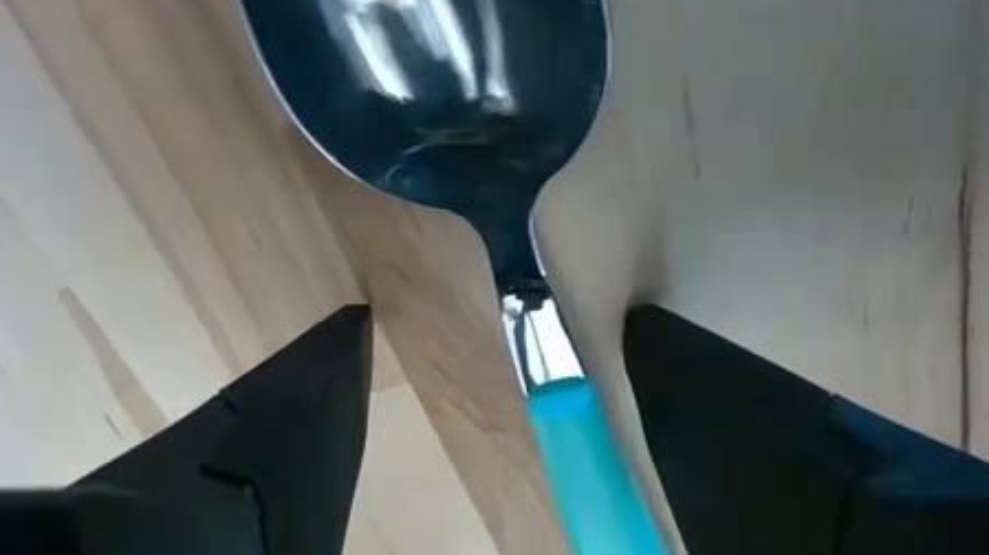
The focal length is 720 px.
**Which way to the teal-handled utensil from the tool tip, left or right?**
left

